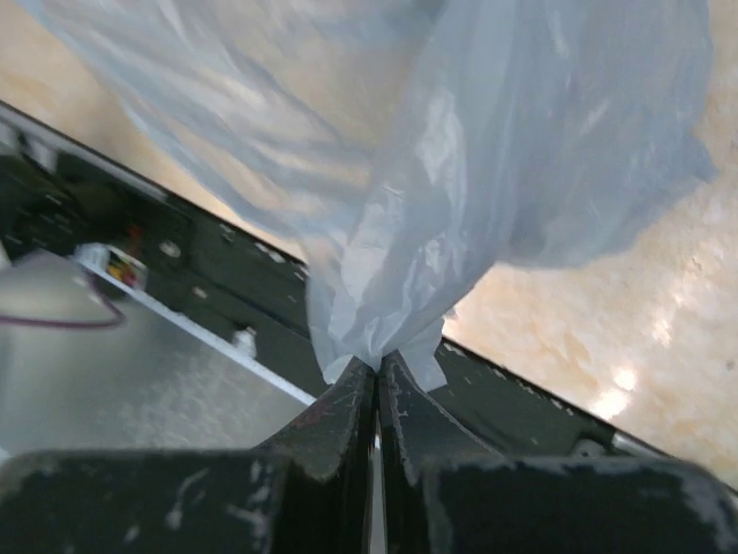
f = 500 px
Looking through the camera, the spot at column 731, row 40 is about 12.3 inches away.
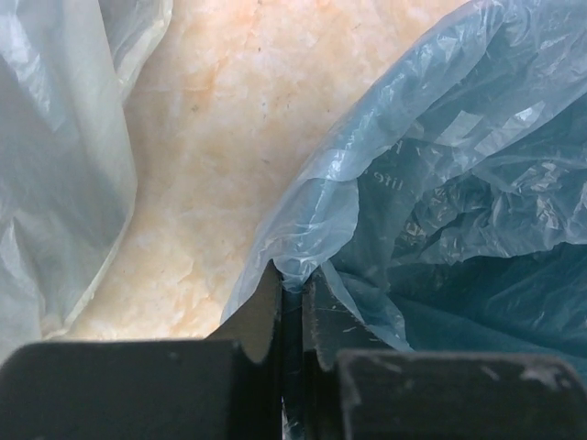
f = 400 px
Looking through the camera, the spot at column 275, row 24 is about 15.5 inches away.
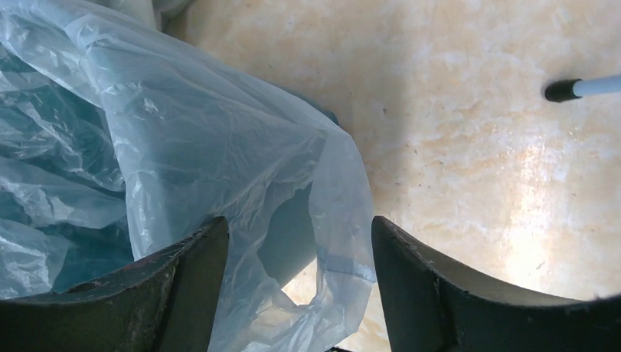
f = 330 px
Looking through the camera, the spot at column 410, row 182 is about 14.6 inches away.
